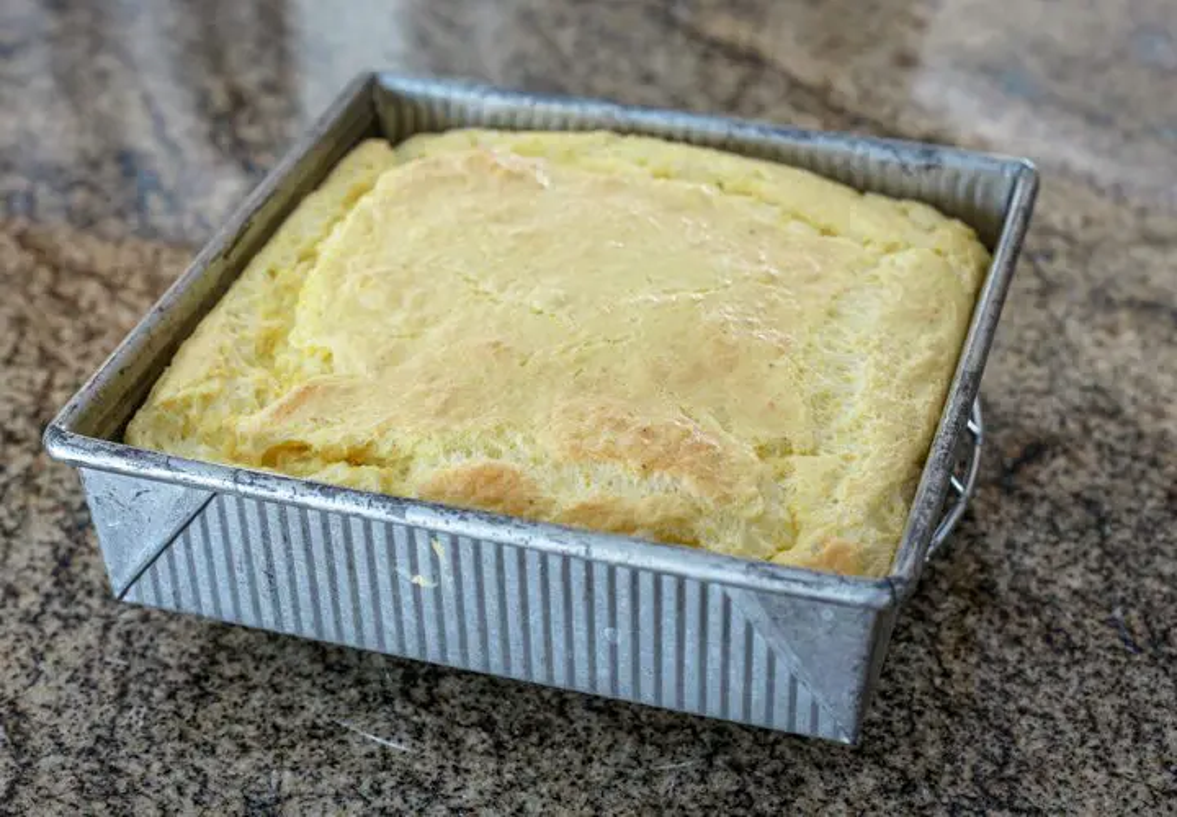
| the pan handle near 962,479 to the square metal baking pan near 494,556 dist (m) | 0.180 |
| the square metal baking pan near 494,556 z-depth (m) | 0.499 |
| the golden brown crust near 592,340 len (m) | 0.193 |
